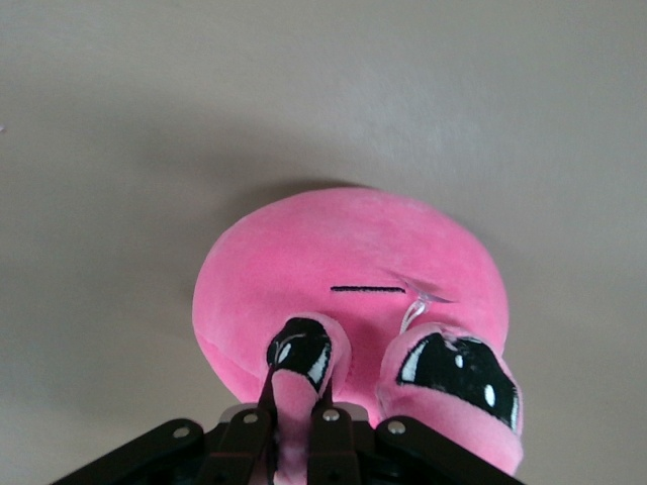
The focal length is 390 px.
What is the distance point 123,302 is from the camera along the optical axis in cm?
31.2

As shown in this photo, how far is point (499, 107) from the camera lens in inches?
10.70

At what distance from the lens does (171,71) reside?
0.265 meters

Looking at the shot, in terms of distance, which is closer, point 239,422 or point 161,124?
point 239,422

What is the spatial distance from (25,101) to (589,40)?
38.8cm

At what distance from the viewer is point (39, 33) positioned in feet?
0.847

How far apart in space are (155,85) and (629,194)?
1.155 feet

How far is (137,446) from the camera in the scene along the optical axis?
104mm

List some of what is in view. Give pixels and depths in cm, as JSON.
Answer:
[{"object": "plush eye bumps", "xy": [302, 354], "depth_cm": 14.3}]

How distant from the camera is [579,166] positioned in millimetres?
283

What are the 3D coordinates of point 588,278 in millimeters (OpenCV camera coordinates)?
(208, 27, 307)

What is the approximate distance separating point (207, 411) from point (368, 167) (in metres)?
0.249

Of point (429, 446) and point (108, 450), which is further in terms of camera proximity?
point (108, 450)

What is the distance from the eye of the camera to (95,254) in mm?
300

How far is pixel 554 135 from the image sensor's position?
27.7 cm

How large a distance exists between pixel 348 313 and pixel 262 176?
5.89 inches

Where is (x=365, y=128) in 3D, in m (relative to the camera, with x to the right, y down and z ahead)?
(0.028, -0.081, 0.276)
